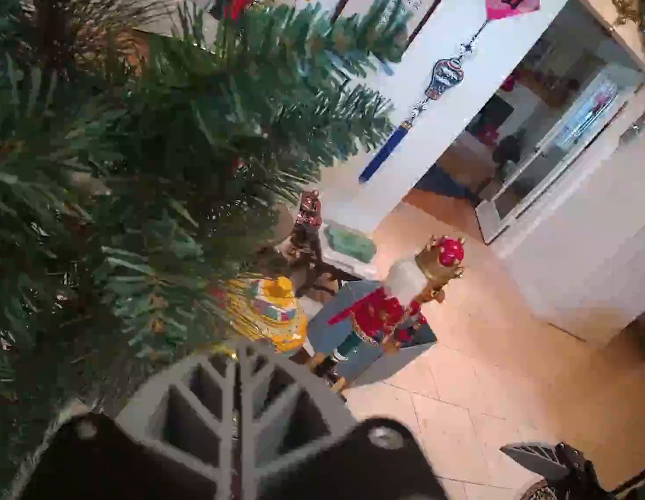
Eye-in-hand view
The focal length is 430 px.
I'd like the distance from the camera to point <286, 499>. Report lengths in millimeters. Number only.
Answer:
66
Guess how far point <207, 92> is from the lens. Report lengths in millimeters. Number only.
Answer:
149
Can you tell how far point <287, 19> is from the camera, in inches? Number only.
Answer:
5.2
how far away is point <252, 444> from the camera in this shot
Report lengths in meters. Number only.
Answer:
0.080
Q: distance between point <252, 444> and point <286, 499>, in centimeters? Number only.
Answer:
1.7
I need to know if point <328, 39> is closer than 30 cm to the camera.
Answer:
yes
